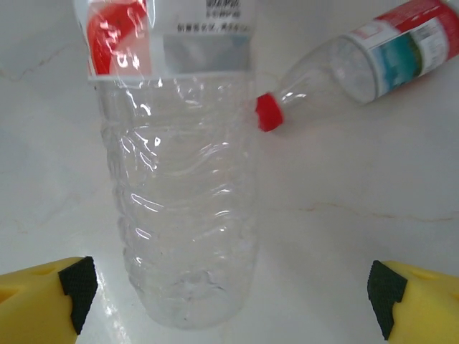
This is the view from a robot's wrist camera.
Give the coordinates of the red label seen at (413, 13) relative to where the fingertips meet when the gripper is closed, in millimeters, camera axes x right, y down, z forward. [159, -171, 148]
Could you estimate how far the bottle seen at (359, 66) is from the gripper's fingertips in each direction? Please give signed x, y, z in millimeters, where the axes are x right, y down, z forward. [113, -125, 149]
